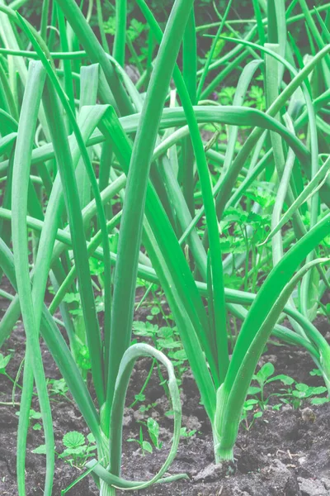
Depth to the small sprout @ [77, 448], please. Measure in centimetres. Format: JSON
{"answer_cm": 88.5}
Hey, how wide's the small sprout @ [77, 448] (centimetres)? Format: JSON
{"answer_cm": 3.0}
